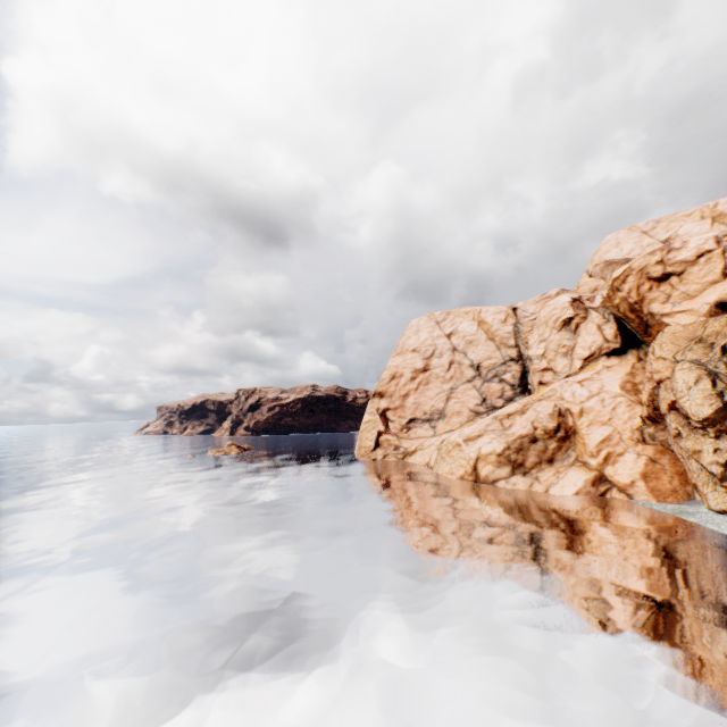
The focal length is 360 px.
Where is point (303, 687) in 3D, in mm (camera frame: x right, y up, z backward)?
(-1835, -9981, -11188)

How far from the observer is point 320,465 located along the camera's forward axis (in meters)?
53.2

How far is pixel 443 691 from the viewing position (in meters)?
10.9

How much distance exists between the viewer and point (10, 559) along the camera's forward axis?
2200 cm

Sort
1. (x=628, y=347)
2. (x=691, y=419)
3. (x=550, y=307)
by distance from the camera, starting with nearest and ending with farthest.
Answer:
(x=691, y=419)
(x=628, y=347)
(x=550, y=307)

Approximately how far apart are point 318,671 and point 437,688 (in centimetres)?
381

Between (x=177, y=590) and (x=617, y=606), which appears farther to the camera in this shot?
(x=177, y=590)

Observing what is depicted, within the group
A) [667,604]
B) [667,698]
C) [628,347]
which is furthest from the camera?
[628,347]

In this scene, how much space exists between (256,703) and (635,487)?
32634 millimetres

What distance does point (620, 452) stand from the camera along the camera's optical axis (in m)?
33.1

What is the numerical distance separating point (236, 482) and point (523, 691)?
124ft

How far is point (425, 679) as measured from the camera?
1134cm

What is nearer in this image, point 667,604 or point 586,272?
point 667,604

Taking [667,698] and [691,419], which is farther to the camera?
[691,419]

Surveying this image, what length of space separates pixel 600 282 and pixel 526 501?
1915 inches

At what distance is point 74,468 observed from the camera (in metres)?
58.1

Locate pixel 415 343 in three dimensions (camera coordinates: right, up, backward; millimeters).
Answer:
(10477, 4030, -73688)

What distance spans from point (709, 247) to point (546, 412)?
2553 cm

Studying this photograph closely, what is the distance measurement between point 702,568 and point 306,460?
158ft

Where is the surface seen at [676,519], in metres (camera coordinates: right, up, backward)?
(21.58, -10.77, -25.06)

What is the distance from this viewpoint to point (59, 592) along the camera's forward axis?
58.1ft

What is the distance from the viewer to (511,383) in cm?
6066

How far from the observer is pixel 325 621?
47.7 ft
